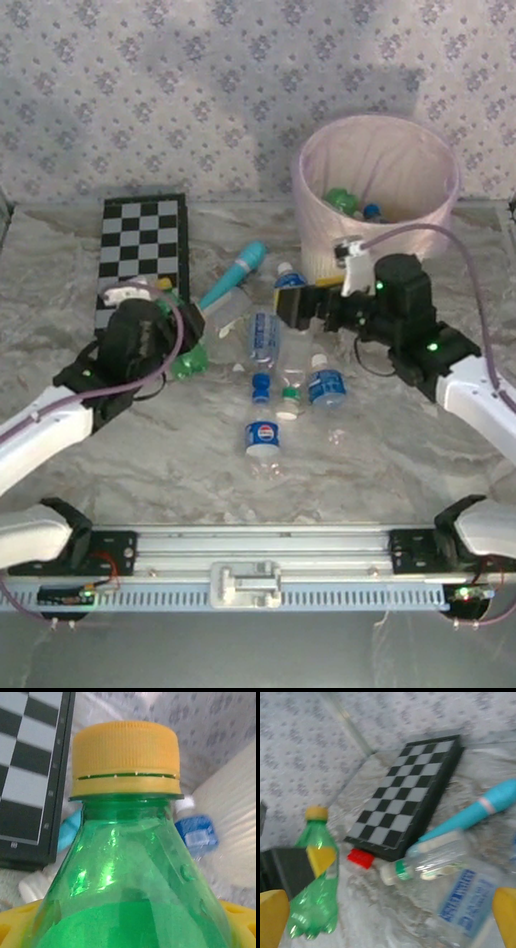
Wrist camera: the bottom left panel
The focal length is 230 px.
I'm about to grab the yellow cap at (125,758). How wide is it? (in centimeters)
1.8 cm
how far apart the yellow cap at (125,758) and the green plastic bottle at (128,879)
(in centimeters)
2.9 cm
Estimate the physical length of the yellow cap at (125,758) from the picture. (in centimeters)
3.0 cm
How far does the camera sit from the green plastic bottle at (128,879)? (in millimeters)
54 mm
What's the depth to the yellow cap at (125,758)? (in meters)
0.055 m
